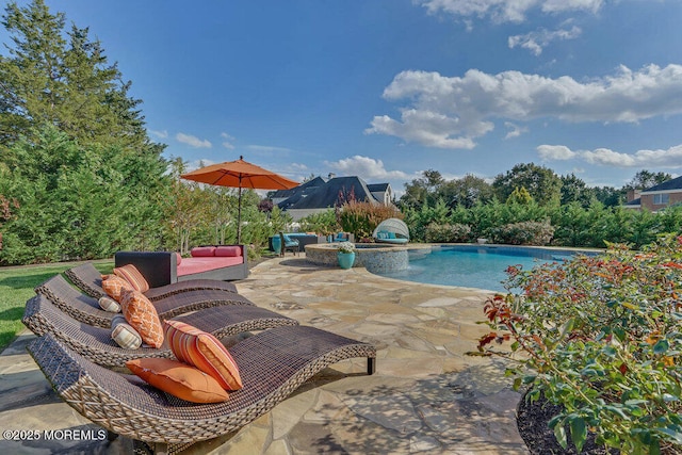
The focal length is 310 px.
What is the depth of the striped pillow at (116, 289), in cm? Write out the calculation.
Edges: (102, 278), (133, 289)
Actual size ≈ 34.7 cm
Size in pixels = √((133 - 102)² + (289 - 278)²) = 33 px
Depth = focal length · actual size / size in pixels = 310 · 34.7 / 33 = 326.0 cm
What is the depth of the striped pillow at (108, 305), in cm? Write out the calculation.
Edges: (98, 299), (120, 311)
Actual size ≈ 26.6 cm
Size in pixels = √((120 - 98)² + (311 - 299)²) = 25 px
Depth = focal length · actual size / size in pixels = 310 · 26.6 / 25 = 329.8 cm
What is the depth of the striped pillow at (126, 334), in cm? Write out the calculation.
Edges: (113, 318), (140, 347)
Actual size ≈ 30.3 cm
Size in pixels = √((140 - 113)² + (347 - 318)²) = 40 px
Depth = focal length · actual size / size in pixels = 310 · 30.3 / 40 = 234.8 cm
